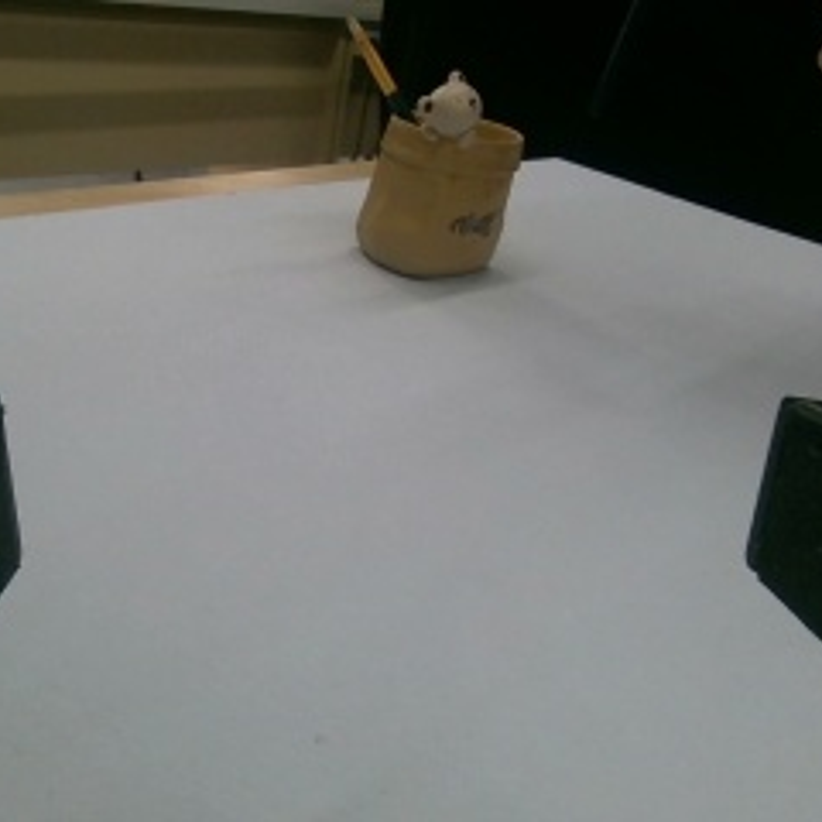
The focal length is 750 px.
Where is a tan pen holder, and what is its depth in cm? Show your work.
Position in the image: (429, 224)
Edge pixels: (416, 274), (451, 141)
Span in the image = sqrt((451 - 416)^2 + (274 - 141)^2) = 138 px
Real span: about 7.1 cm
Distance from the camera = focal length * real span / span in the image = 750 * 7.1 / 138 = 38.6 cm
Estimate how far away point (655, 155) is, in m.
0.94
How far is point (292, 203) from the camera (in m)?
0.51
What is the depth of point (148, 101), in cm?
168.4
